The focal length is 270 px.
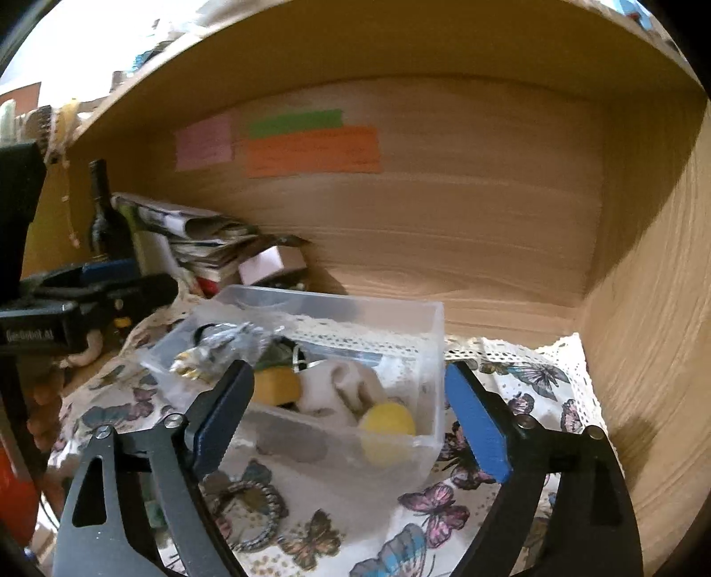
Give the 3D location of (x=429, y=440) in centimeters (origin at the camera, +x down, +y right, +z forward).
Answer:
(8.3, 4.5, 13.4)

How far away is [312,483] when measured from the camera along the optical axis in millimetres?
171

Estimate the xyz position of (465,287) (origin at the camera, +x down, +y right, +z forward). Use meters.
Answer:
(-0.010, 0.163, 0.360)

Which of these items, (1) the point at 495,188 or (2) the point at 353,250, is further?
(2) the point at 353,250

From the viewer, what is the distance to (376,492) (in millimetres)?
166

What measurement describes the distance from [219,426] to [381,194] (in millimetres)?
329

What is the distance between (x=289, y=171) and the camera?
363mm

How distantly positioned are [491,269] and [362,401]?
0.260 m

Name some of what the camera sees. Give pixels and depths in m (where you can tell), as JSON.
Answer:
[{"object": "bagged silver scourer", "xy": [222, 349], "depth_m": 0.234}, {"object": "clear plastic box", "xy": [433, 320]}, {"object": "beige cloth", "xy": [347, 386], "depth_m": 0.184}, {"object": "dark bottle", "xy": [105, 213]}, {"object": "small box", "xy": [274, 264], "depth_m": 0.353}, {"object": "shelf side wall", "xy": [658, 311]}]

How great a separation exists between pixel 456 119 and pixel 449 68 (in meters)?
0.069

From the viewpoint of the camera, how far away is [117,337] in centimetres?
34.6

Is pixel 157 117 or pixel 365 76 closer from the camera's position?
pixel 365 76

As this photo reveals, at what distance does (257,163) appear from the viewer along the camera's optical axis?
37.0cm

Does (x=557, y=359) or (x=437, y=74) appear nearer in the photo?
(x=437, y=74)

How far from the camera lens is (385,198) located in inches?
13.47

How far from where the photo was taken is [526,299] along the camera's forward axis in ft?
1.098

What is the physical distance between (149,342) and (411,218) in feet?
1.348

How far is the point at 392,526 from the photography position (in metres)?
0.139
